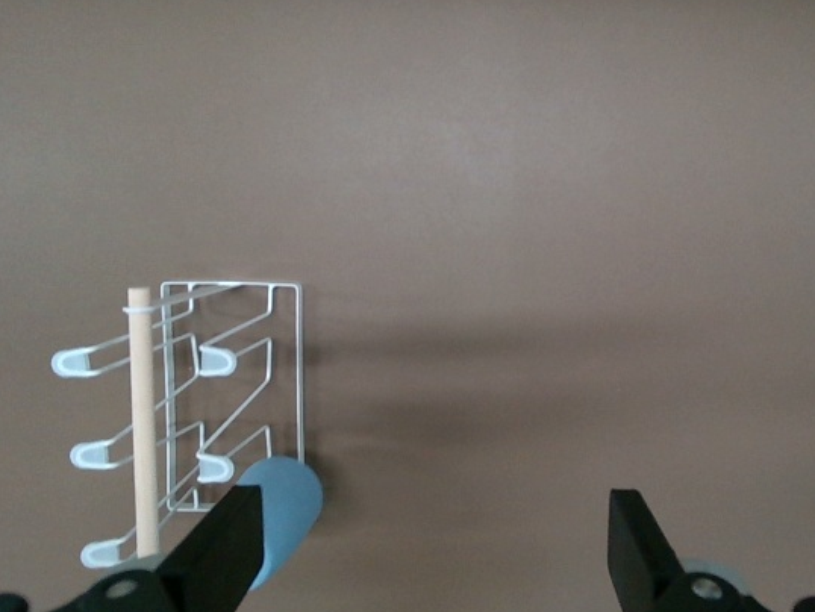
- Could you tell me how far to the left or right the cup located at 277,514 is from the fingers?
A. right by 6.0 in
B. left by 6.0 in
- B. left by 6.0 in
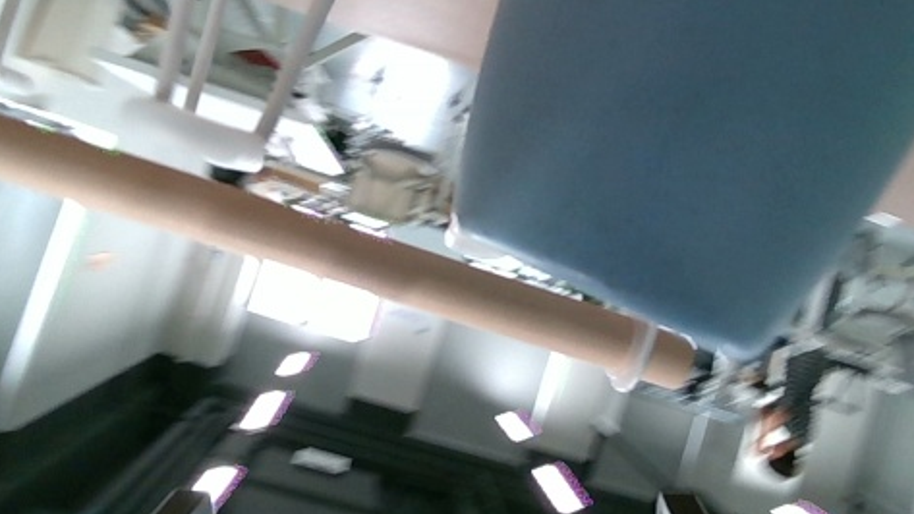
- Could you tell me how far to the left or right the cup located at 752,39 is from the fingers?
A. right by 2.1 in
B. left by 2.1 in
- A. right by 2.1 in
